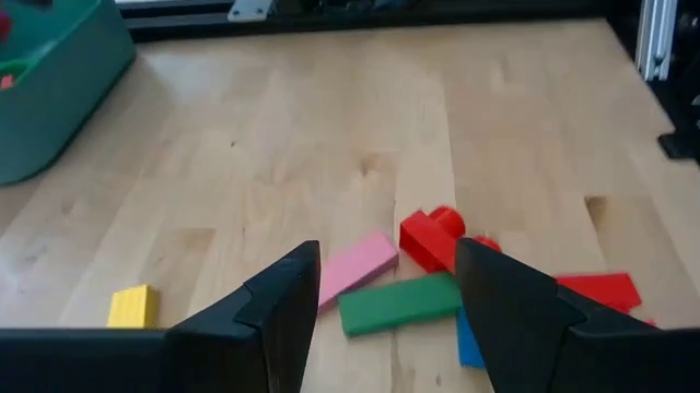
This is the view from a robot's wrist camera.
If someone named the wrong side of the small yellow block @ [132, 306] for the pink bar @ [358, 269] from the camera's view, which side would a correction say: right or left?
Right
In the camera image, which side of the small yellow block @ [132, 306], right or left, is the one nearer the gripper?
Right
